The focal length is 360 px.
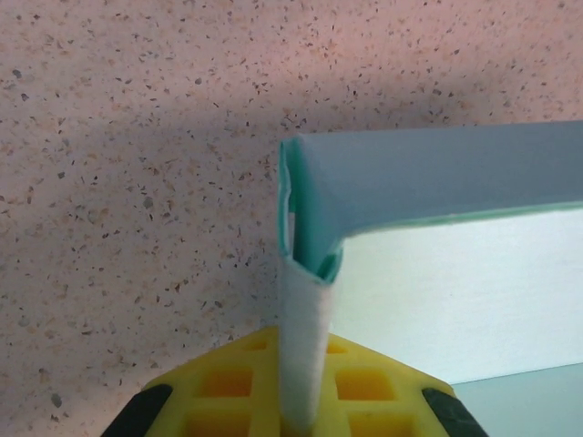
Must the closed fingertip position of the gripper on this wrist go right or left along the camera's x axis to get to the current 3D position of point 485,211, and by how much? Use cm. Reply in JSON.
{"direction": "right", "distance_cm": 2.7}

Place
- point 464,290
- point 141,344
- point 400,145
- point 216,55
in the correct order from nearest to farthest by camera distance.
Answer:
point 400,145 < point 464,290 < point 141,344 < point 216,55

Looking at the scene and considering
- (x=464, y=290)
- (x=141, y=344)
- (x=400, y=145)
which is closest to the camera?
(x=400, y=145)

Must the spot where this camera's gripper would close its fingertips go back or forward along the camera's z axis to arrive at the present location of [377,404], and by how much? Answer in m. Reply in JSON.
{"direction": "back", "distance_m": 0.035}

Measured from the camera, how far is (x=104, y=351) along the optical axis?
0.143 meters

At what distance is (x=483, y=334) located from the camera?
0.374 feet

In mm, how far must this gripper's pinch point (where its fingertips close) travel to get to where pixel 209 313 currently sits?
69

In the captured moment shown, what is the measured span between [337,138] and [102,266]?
124mm

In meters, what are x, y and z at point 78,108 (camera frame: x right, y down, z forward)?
(-0.096, -0.050, 0.159)

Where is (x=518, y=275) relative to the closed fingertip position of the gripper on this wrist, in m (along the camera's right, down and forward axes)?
(0.063, -0.018, 0.006)

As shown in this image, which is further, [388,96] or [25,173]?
[388,96]

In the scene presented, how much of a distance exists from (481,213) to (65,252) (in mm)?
157

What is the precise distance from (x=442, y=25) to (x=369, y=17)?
0.136 feet

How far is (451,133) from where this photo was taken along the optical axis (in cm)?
7.4

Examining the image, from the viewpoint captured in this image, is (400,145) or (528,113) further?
(528,113)

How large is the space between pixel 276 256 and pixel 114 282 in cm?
6.9

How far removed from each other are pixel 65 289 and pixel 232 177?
3.31 inches

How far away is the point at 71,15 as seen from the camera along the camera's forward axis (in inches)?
6.56

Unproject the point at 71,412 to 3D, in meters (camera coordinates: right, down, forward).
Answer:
(-0.087, 0.077, 0.138)

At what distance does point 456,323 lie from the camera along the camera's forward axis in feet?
0.357

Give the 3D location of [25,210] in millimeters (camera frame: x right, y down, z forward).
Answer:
(-113, -3, 149)

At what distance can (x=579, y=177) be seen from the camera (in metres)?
0.060

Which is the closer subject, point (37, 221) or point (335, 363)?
point (335, 363)

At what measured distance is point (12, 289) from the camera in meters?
0.143

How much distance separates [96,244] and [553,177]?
158 mm

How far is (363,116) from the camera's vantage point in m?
0.177

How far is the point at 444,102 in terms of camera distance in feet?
0.605
